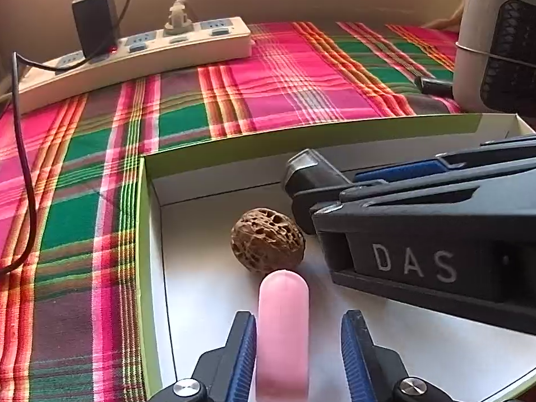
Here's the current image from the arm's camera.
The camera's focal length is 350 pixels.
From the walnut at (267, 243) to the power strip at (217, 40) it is 24.8 centimeters.
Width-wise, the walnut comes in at 3.0 centimeters.
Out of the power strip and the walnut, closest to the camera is the walnut.
